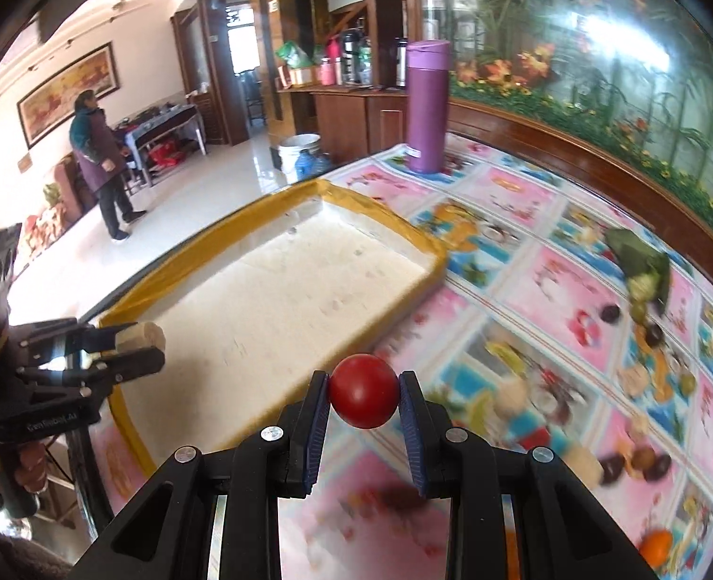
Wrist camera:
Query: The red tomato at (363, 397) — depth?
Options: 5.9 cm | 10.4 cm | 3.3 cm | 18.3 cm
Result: 10.4 cm
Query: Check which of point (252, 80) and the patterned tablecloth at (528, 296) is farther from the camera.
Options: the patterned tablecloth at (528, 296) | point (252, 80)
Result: point (252, 80)
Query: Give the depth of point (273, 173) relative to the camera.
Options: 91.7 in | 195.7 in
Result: 91.7 in
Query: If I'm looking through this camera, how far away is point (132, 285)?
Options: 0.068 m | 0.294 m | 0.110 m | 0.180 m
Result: 0.294 m
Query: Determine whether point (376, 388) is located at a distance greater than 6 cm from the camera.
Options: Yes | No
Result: Yes
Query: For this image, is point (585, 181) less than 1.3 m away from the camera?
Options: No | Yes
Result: Yes
